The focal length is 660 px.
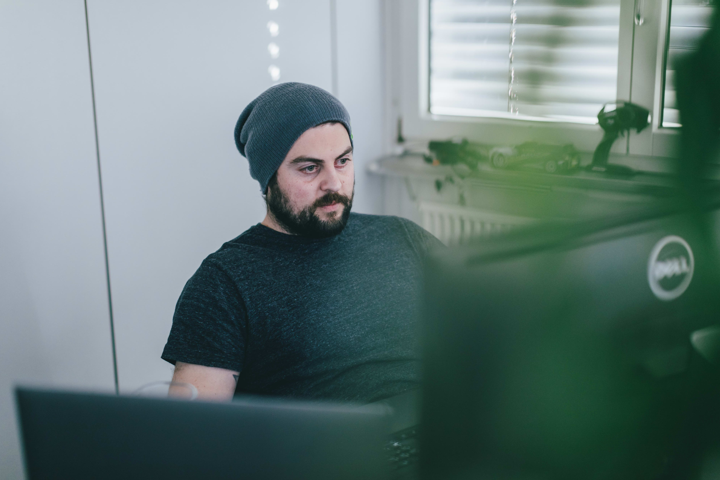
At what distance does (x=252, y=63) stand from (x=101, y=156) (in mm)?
600

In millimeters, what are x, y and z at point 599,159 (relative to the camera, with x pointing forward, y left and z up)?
(823, -297, 99)

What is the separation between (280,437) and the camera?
541mm

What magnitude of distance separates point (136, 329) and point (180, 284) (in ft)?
0.64

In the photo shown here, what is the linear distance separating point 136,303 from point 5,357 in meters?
0.38

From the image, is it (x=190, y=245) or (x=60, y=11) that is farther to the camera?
(x=190, y=245)

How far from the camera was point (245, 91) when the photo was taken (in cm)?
221

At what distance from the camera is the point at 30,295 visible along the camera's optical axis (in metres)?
1.84

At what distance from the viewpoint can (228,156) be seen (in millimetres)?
2191

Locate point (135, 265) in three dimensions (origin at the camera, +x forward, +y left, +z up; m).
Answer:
(2.04, 0.69, -0.08)

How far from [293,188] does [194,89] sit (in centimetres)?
81

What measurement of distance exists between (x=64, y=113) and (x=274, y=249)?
33.8 inches

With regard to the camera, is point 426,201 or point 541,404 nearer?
point 541,404

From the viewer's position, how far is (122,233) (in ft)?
6.54

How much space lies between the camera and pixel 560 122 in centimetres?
26

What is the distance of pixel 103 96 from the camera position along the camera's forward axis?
1910 mm

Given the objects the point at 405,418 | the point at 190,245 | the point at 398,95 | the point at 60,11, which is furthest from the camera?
the point at 398,95

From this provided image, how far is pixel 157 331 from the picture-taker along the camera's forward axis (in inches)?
82.6

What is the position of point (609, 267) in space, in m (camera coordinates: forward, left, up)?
(0.44, -0.17, -0.02)

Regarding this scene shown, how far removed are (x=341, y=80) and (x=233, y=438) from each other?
2.05m

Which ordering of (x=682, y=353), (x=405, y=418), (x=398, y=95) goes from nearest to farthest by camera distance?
(x=682, y=353) < (x=405, y=418) < (x=398, y=95)

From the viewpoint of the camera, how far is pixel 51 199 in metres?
1.85

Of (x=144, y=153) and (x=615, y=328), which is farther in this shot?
(x=144, y=153)
